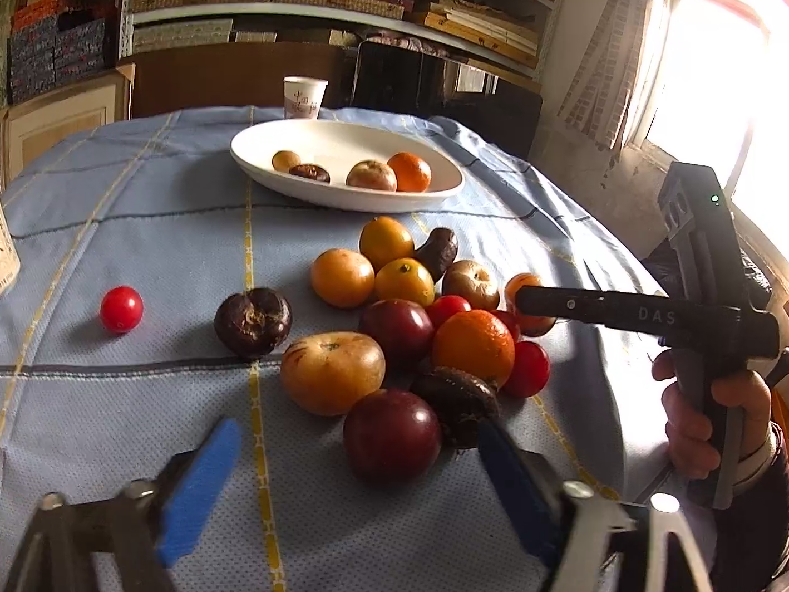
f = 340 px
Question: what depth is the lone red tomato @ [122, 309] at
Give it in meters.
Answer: 0.157 meters

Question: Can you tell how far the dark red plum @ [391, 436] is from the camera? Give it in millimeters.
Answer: 119 millimeters

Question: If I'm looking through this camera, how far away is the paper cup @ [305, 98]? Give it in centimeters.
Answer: 45.1 centimeters

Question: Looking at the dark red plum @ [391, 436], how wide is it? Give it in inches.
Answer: 1.5 inches

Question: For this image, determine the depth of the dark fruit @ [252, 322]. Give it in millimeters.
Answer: 167 millimeters

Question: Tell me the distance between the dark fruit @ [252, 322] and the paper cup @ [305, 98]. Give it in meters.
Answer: 0.463 meters

